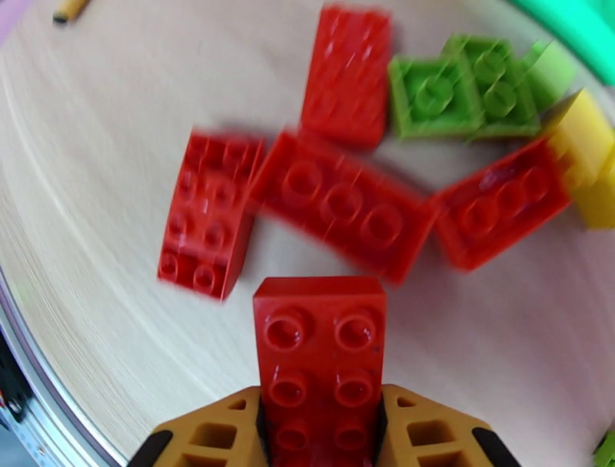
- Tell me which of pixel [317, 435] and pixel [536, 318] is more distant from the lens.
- My answer is pixel [536, 318].
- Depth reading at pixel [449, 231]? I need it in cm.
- It's 11.1 centimetres away.
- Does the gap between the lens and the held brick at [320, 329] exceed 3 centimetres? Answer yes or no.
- Yes.
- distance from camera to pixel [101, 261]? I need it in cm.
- 14.0 centimetres.
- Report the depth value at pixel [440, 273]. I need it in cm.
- That's 13.3 centimetres.
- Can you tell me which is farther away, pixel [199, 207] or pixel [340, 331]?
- Pixel [199, 207] is deeper.
